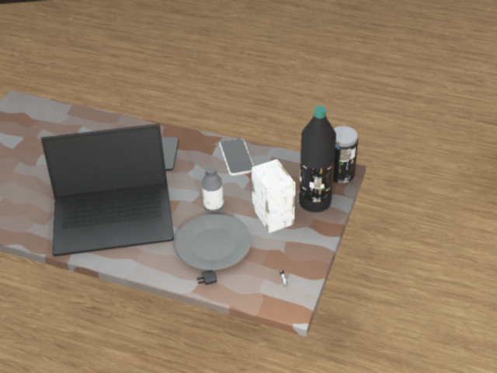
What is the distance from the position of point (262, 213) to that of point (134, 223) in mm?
337

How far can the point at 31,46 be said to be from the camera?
13.903 feet

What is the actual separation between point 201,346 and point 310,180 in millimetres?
1054

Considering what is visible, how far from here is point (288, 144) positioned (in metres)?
3.547

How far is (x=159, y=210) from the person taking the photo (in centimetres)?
198.7

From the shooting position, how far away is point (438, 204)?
3228 millimetres

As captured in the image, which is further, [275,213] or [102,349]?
[102,349]

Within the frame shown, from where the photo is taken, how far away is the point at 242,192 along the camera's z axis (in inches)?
80.72

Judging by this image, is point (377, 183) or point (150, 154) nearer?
point (150, 154)

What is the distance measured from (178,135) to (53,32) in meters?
2.421

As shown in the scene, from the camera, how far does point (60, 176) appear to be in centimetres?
199.4

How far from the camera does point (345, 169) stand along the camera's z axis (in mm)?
2025

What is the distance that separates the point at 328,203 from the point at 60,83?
94.33 inches

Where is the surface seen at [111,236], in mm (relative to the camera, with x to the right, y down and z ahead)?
(-355, 130, 1921)

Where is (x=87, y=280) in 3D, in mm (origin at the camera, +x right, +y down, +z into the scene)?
(-642, 376, 2954)

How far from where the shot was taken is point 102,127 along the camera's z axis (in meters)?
2.277

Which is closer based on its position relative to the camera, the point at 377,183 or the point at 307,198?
the point at 307,198
